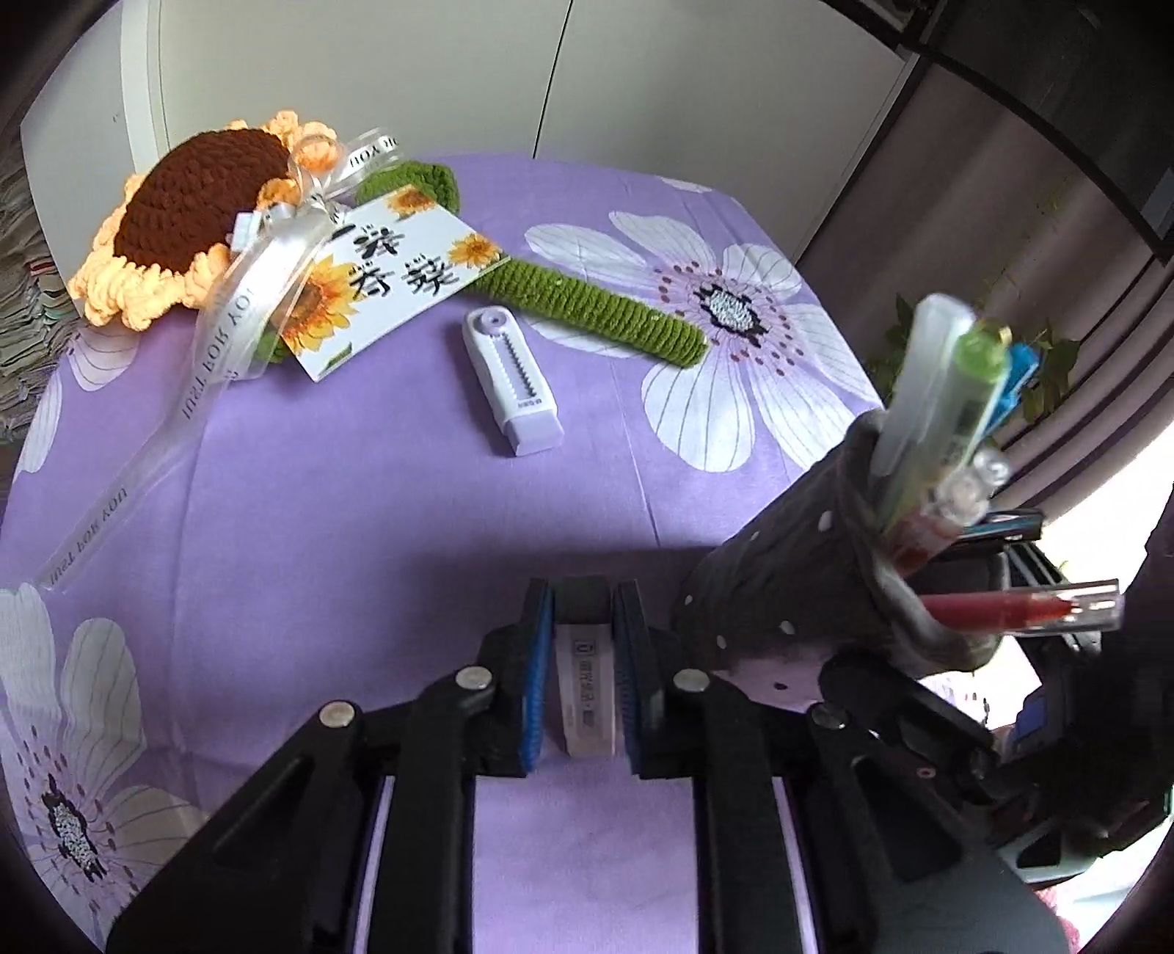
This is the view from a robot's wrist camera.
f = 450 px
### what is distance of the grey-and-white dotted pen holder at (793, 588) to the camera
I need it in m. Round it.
Roughly 0.10 meters.

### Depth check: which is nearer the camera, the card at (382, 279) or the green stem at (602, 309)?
The card is closest.

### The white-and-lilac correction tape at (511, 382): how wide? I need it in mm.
It's about 25 millimeters across.

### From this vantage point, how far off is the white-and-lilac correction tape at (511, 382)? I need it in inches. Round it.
It's roughly 7 inches from the lens.

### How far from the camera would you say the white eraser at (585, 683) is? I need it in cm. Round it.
Around 12 centimeters.

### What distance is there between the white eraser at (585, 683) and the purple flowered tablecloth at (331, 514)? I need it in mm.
Best guess: 110 millimeters.

